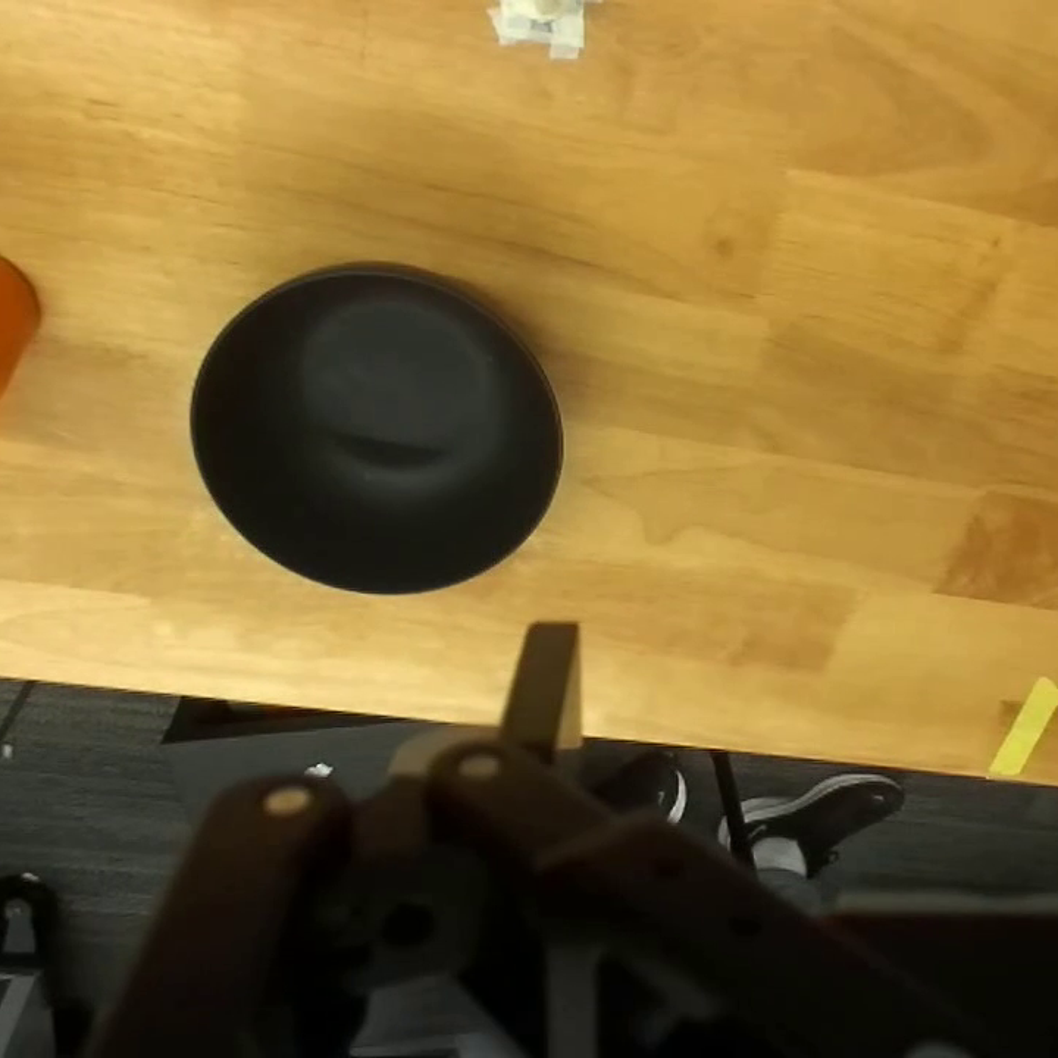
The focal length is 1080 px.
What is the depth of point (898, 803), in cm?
182.7
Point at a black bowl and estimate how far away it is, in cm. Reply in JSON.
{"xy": [379, 450], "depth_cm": 57.4}
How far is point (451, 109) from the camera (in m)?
0.491
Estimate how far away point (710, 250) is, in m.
0.540
